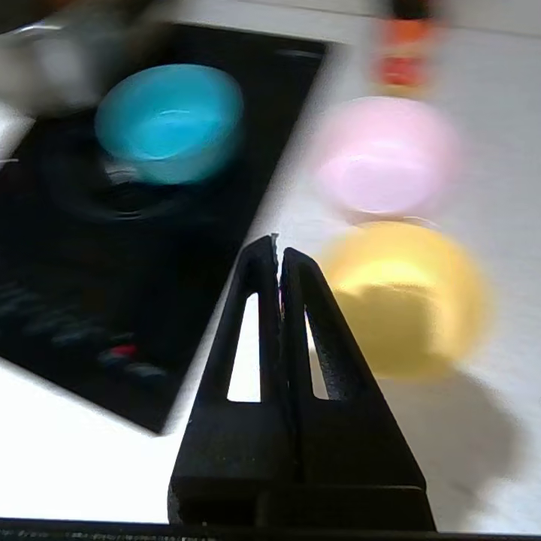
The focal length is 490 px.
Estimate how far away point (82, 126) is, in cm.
52.9
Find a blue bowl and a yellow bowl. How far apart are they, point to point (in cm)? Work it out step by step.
Blue bowl: pixel (169, 121), depth ~ 49.6 cm
Yellow bowl: pixel (406, 297), depth ~ 37.6 cm
Difference across the image ~ 26.2 cm
Depth difference = 49.6 - 37.6 = 12.0 cm
Straight-line distance = sqrt(difference across the image**2 + depth difference**2) = sqrt(26.2**2 + 12.0**2) = 28.8 cm
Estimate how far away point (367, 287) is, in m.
0.390
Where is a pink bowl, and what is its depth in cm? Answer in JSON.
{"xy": [383, 154], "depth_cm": 44.4}
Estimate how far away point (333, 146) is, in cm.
45.8
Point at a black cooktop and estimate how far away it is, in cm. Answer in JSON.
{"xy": [60, 285], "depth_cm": 44.4}
